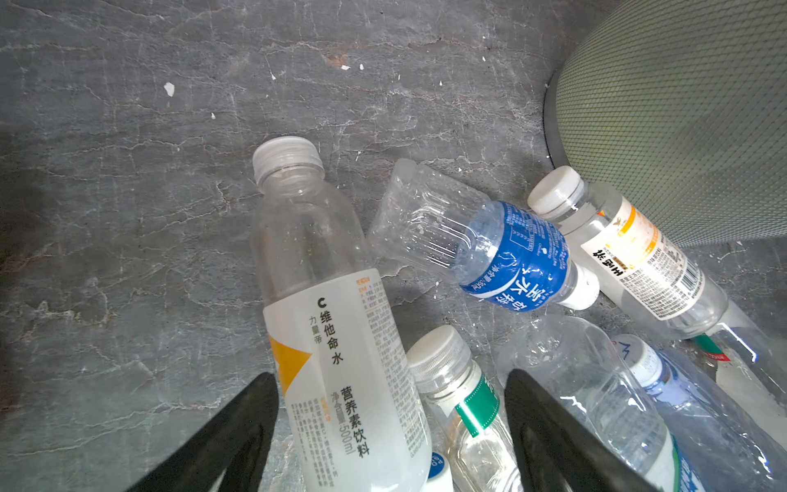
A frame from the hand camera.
Suppose the gripper grabbed at its current spot and missed the orange-and-white-label btl at pixel (x=638, y=263); from the camera's view, was the orange-and-white-label btl at pixel (x=638, y=263) to the right or left of the miss?
[A] left
[B] right
[B] right
In this frame rotated by 180 degrees, is the green-banded btl at pixel (x=464, y=392) to the right or left of the white-label btl at pixel (x=341, y=361)?
[A] right
[B] left
[B] left
Shifting the green-banded btl at pixel (x=464, y=392) which way, left or right in the camera view, would widen the horizontal gap between it and the orange-and-white-label btl at pixel (x=638, y=263)?
[A] right
[B] left
[B] left
Suppose the wrist-camera picture is spun 180 degrees. Of the white-label btl at pixel (x=341, y=361) or the orange-and-white-label btl at pixel (x=638, y=263), which ends up closer to the image's bottom?
[A] the white-label btl
[B] the orange-and-white-label btl
[B] the orange-and-white-label btl
If the only one of the orange-and-white-label btl at pixel (x=638, y=263) and the white-label btl at pixel (x=341, y=361) left unmoved is the one nearest the lens, is the orange-and-white-label btl at pixel (x=638, y=263) left unmoved?
[A] no
[B] yes
[A] no
